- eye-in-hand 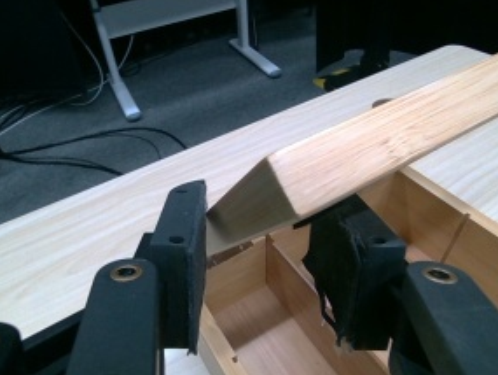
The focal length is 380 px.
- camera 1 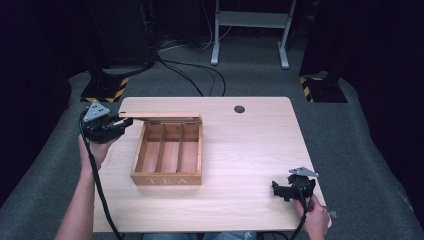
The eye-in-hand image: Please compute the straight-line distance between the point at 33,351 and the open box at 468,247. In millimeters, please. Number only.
323
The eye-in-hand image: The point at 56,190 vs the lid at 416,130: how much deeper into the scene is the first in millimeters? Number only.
1357
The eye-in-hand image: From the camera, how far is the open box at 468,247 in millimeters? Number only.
306
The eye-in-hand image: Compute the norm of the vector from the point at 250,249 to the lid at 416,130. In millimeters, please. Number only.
225
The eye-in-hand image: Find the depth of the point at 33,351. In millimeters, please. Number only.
60
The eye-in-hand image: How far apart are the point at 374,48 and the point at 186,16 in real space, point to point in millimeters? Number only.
1010
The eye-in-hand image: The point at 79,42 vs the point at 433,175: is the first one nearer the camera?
nope
